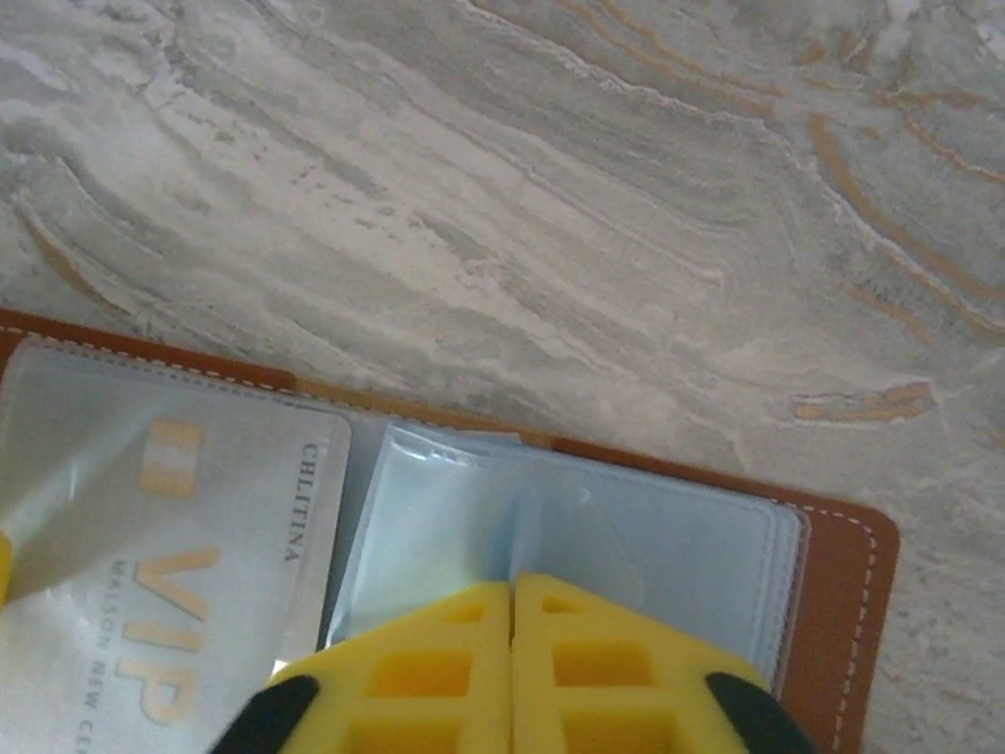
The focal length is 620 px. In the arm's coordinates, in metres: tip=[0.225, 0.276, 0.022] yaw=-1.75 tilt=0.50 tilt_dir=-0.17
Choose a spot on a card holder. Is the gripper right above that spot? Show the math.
Card holder: at (462, 511)
Where the gripper would land: (511, 592)
Gap right in the picture ≈ -0.008 m
Gap up in the picture ≈ 0.015 m
Picture right, in the arm's axes = (cos(yaw), sin(yaw)) = (cos(-1.75), sin(-1.75)) = (-0.178, -0.984)
Picture up, in the arm's axes = (-sin(yaw), cos(yaw)) = (0.984, -0.178)
Move = gap right · picture right + gap up · picture up = -0.008 · (-0.178, -0.984) + 0.015 · (0.984, -0.178) = (0.016, 0.005) m
New position = tip + move = (0.225, 0.276) + (0.016, 0.005) = (0.241, 0.281) m
Length of the move = √(0.016² + 0.005²) = 0.017 m
Lined up (within 0.02 m)? 0.017 < 0.02, so yes
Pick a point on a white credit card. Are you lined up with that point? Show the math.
White credit card: at (168, 495)
Where the gripper would land: (511, 592)
Gap right in the picture ≈ -0.052 m
Gap up in the picture ≈ 0.018 m
Picture right, in the arm's axes = (cos(yaw), sin(yaw)) = (cos(-1.75), sin(-1.75)) = (-0.178, -0.984)
Picture up, in the arm's axes = (-sin(yaw), cos(yaw)) = (0.984, -0.178)
Move = gap right · picture right + gap up · picture up = -0.052 · (-0.178, -0.984) + 0.018 · (0.984, -0.178) = (0.027, 0.048) m
New position = tip + move = (0.225, 0.276) + (0.027, 0.048) = (0.252, 0.324) m
Length of the move = √(0.027² + 0.048²) = 0.055 m
Lined up (within 0.02 m)? 0.055 ≥ 0.02, so no
